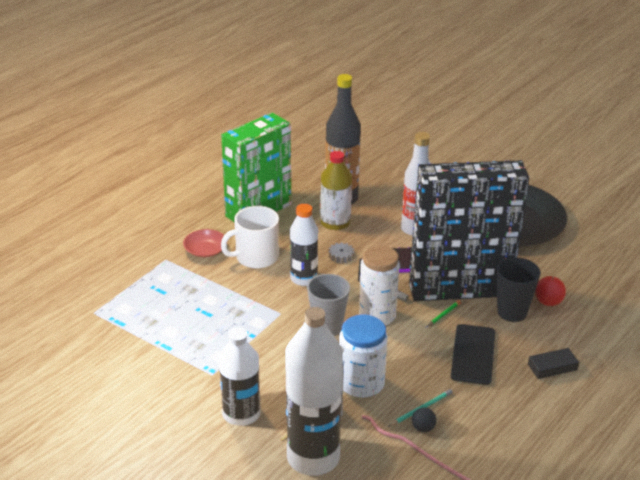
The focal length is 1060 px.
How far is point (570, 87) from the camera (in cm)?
282.5
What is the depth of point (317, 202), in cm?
237.4
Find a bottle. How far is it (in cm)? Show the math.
Pixel: (345, 132)
Edges: (326, 138), (360, 139)
Size in the image = √((360 − 326)² + (139 − 138)²) = 34 px
Physical size ≈ 7.3 cm
Depth = focal length × physical size / size in the image = 1060 × 7.3 / 34 = 227.6 cm
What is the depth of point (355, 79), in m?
2.848
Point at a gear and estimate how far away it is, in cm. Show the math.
Pixel: (341, 253)
Edges: (329, 251), (354, 254)
Size in the image = √((354 − 329)² + (254 − 251)²) = 25 px
Physical size ≈ 5.4 cm
Depth = focal length × physical size / size in the image = 1060 × 5.4 / 25 = 229.0 cm
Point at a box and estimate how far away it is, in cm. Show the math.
Pixel: (465, 227)
Edges: (413, 226), (520, 234)
Size in the image = √((520 − 413)² + (234 − 226)²) = 107 px
Physical size ≈ 20.5 cm
Depth = focal length × physical size / size in the image = 1060 × 20.5 / 107 = 203.1 cm
